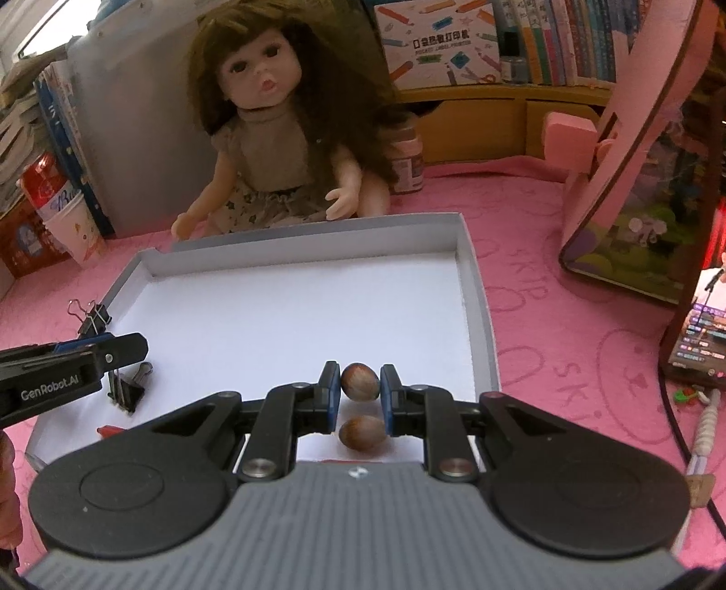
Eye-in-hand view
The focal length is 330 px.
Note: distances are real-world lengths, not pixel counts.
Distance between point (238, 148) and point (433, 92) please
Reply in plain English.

My estimate is 19.3 cm.

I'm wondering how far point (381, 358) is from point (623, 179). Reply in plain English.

Best guess: 17.9 cm.

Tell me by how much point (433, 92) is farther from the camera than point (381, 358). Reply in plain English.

Estimated 9.6 cm.

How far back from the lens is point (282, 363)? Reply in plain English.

I'd say 20.1 cm.

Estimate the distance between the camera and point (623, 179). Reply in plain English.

14.2 cm from the camera.

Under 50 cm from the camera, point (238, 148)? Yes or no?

Yes

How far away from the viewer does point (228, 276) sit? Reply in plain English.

That's 27.1 cm.

